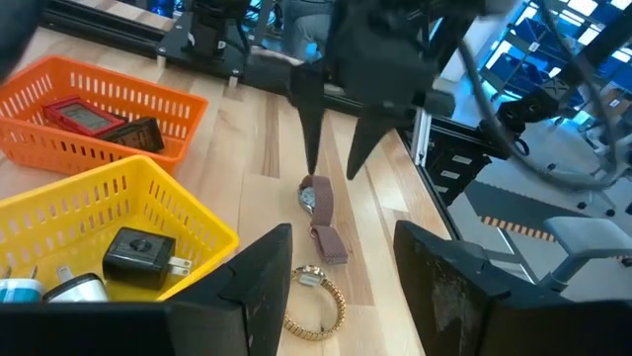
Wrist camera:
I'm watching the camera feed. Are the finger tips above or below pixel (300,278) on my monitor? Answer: Above
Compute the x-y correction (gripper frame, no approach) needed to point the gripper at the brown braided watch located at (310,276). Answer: Left 0.7 inches and down 4.7 inches
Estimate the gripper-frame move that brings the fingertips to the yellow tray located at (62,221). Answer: Left 7.5 inches, down 1.8 inches and forward 4.0 inches
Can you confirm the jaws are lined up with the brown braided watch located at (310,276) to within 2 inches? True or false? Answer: False
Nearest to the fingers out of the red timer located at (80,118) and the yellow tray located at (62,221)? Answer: yellow tray
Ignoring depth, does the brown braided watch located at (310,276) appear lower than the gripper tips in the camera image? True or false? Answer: True
